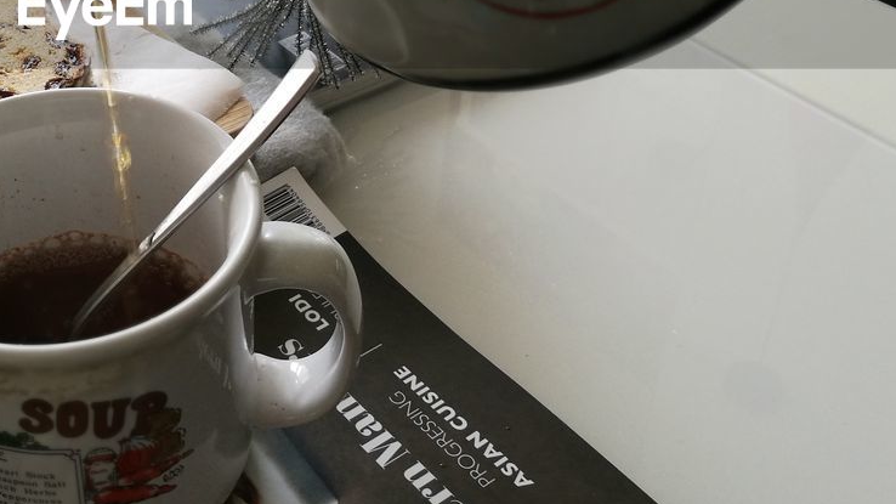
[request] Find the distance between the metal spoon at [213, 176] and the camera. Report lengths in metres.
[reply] Around 0.436 metres.
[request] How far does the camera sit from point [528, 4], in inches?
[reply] 14.2 inches from the camera.
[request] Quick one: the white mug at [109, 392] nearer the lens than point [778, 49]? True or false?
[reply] True
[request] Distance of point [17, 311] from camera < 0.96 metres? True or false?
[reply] True
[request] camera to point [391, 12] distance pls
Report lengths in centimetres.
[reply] Somewhere near 37.3 centimetres.
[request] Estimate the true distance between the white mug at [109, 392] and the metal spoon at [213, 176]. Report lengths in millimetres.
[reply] Around 63 millimetres, point to point.
